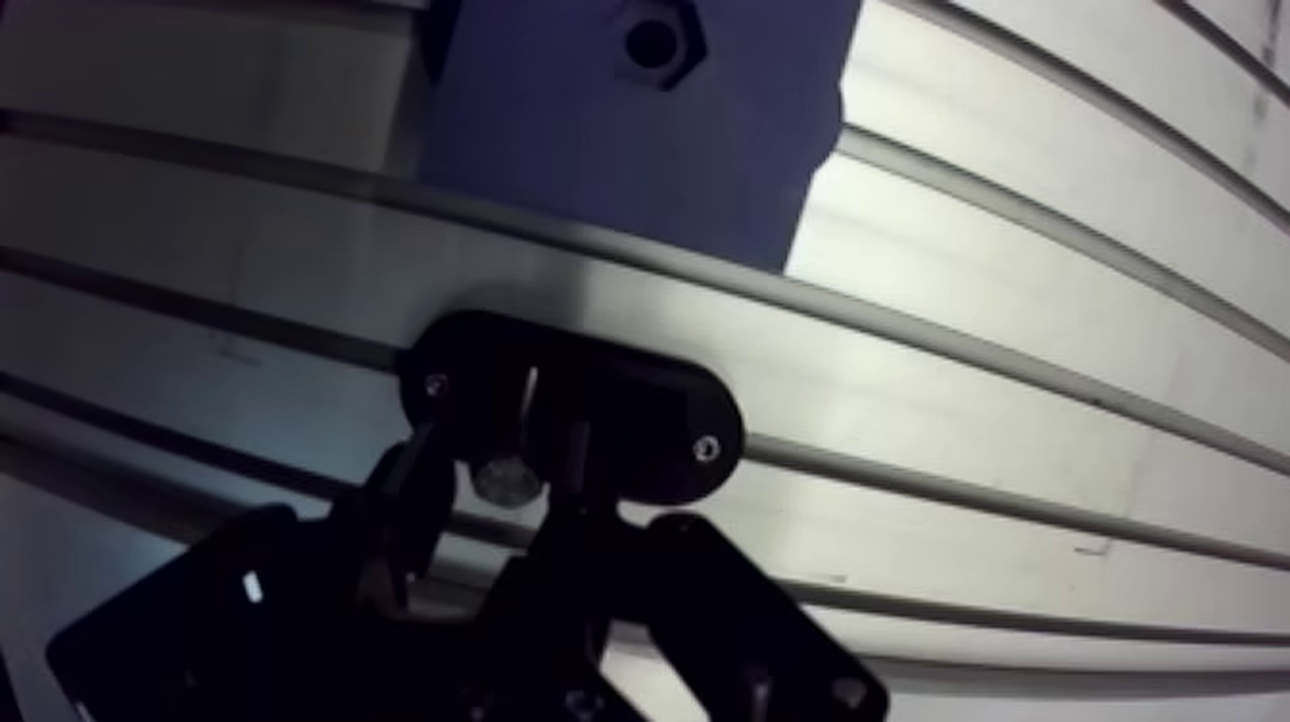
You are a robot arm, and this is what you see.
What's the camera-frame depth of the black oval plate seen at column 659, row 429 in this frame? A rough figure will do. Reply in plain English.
The black oval plate seen at column 659, row 429 sits 21 cm from the camera.
